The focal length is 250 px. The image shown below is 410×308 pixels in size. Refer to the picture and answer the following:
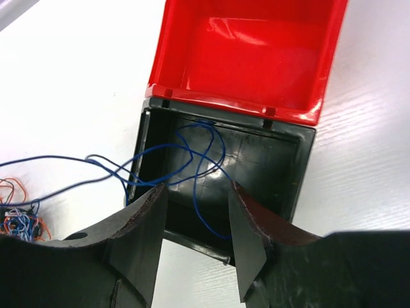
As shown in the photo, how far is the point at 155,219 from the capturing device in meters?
0.105

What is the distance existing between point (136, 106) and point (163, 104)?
0.377 feet

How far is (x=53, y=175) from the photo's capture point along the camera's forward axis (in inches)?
14.37

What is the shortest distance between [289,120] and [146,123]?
0.483 feet

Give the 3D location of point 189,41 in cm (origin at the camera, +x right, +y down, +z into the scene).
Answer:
(-1.9, -13.0, 28.7)

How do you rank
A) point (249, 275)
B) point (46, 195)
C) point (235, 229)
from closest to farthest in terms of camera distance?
point (249, 275) → point (235, 229) → point (46, 195)

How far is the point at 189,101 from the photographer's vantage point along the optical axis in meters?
0.212

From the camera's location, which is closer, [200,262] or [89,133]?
[200,262]

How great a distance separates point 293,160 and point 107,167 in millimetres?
244

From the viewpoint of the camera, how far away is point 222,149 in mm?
281

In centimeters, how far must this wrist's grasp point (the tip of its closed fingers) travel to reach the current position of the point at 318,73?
12.1

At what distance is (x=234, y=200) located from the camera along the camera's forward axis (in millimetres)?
114

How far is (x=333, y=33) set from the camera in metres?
0.178

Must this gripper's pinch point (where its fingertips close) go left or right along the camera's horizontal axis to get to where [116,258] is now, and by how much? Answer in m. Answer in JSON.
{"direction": "left", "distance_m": 0.017}

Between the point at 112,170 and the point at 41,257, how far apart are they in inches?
12.13

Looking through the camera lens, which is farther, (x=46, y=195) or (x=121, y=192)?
(x=46, y=195)

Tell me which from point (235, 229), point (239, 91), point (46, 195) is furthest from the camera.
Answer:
point (46, 195)

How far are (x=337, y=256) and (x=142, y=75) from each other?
322mm

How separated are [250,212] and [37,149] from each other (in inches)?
15.35

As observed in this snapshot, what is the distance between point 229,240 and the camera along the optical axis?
8.89 inches

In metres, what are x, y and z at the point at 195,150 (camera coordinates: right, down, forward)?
(-0.012, -0.006, 0.292)

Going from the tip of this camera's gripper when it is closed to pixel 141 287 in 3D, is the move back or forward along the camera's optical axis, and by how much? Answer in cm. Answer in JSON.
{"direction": "back", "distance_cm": 6.6}

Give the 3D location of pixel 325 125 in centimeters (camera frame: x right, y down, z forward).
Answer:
(11.8, -2.9, 24.9)

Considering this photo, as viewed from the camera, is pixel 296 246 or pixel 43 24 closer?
pixel 296 246

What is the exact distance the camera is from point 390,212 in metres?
0.231

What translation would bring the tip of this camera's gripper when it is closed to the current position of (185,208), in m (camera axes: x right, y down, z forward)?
(-0.017, 0.040, 0.135)

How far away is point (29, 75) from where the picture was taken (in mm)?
382
